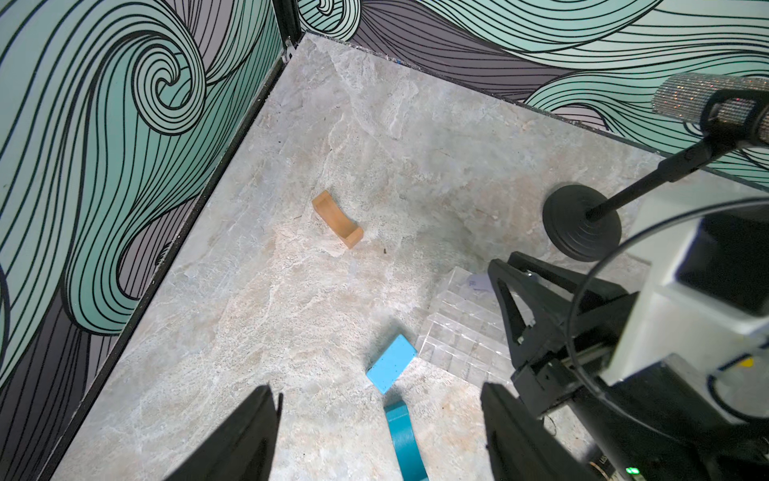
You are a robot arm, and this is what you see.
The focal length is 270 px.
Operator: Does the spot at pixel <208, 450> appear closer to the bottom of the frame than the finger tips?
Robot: yes
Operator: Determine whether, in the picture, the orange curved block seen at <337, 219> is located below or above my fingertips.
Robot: above
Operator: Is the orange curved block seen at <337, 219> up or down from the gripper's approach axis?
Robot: down
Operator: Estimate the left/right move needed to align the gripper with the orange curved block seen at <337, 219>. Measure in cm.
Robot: 5.6 cm left
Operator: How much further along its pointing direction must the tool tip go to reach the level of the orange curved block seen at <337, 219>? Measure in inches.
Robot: ~10.8 in
